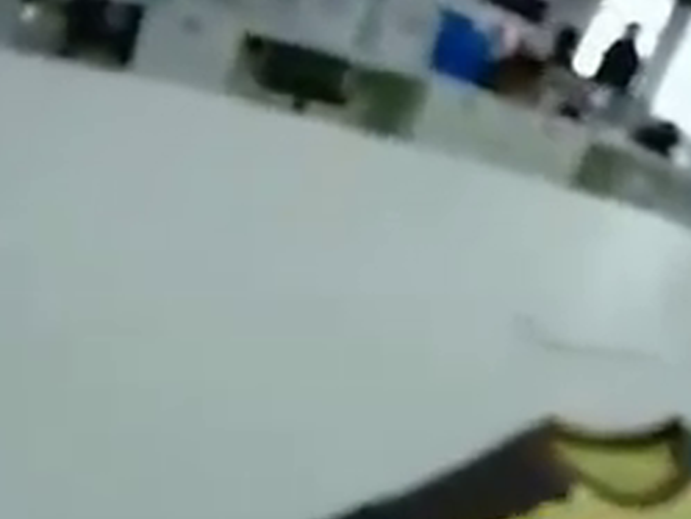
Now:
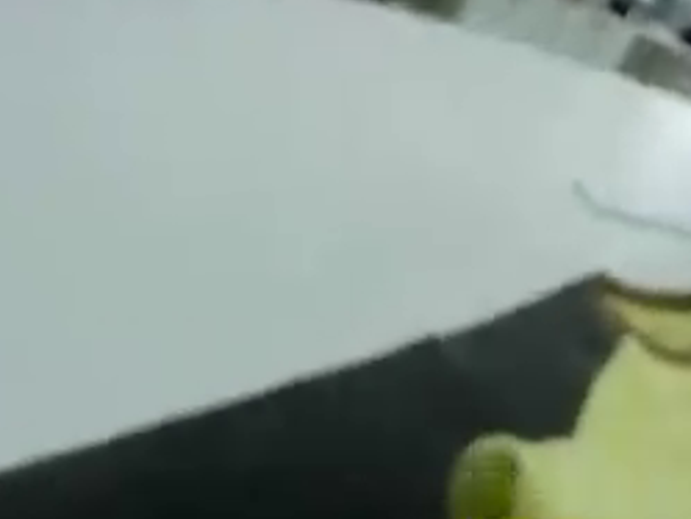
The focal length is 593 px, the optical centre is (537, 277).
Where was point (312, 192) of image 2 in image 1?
[258, 340]
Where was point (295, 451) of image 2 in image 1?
out of view
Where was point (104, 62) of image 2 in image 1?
[54, 184]
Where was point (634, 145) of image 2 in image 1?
[586, 267]
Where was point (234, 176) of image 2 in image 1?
[180, 321]
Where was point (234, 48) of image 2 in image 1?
[184, 173]
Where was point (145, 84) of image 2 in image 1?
[94, 212]
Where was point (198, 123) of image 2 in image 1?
[145, 260]
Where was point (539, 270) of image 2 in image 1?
[490, 417]
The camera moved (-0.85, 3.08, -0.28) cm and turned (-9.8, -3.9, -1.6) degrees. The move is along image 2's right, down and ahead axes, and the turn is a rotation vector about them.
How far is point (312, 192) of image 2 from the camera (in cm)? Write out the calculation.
Match in image 1: (258, 340)
Lens distortion: too large to triangulate
Depth ≈ 37.7 cm
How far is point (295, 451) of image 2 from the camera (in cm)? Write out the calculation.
Match in image 1: out of view, so can't triangulate
Depth ≈ 21.9 cm
